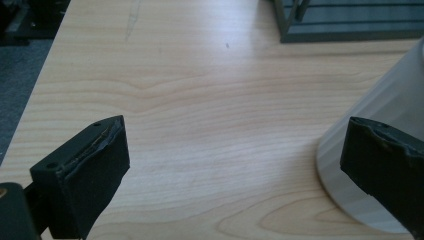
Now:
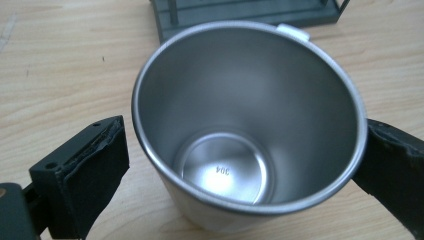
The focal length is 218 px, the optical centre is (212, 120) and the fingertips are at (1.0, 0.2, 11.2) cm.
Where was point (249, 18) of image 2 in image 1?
[368, 23]
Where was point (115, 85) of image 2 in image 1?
[243, 72]
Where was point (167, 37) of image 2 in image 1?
[291, 32]
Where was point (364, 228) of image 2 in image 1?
out of view
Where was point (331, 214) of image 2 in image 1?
out of view
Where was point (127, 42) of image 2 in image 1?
[248, 33]
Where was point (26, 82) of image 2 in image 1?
[160, 59]
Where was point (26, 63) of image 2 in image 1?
[157, 41]
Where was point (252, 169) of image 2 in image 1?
out of view
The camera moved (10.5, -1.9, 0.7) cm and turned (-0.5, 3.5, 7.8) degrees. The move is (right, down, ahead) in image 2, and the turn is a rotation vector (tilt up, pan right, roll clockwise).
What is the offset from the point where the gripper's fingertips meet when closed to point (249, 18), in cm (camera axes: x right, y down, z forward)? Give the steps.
Match in image 1: (368, 23)
Lens distortion: small
Without the rotation = (368, 23) rotated by (0.5, -3.5, -7.8) degrees = (335, 6)
Parallax in x = 335 - 249 = 86 px
Pixels from centre = 335 - 212 = 123 px
Depth = (focal length * move right - pixels from centre * move ahead) / parallax = (218 * 10.5 - 123 * 0.7) / 86 = (2289 - 86.1) / 86 = 2202.9 / 86 = 25.6 cm
Right of the camera = (x - centre x) * depth / focal length = (249 - 212) * 25.6 / 218 = 4.3 cm
Down from the camera = (y - centre y) * depth / focal length = (18 - 120) * 25.6 / 218 = -12.0 cm
From the fingertips = (right, down, depth) - fingertips = (4.3, -12.0, 25.6) - (1.0, 0.2, 11.2) = (3.3, -12.2, 14.4) cm
If I closed now, would that point be between the fingertips? no
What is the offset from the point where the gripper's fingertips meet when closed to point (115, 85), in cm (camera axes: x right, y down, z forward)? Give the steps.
Match in image 1: (243, 72)
Lens distortion: small
Without the rotation = (243, 72) rotated by (0.5, -3.5, -7.8) degrees = (223, 67)
Parallax in x = 223 - 115 = 108 px
Pixels from centre = 223 - 212 = 11 px
Depth = (focal length * move right - pixels from centre * move ahead) / parallax = (218 * 10.5 - 11 * 0.7) / 108 = (2289 - 7.7) / 108 = 2281.3 / 108 = 21.1 cm
Right of the camera = (x - centre x) * depth / focal length = (115 - 212) * 21.1 / 218 = -9.4 cm
Down from the camera = (y - centre y) * depth / focal length = (85 - 120) * 21.1 / 218 = -3.4 cm
From the fingertips = (right, down, depth) - fingertips = (-9.4, -3.4, 21.1) - (1.0, 0.2, 11.2) = (-10.4, -3.6, 9.9) cm
If I closed now, would that point be between the fingertips? no
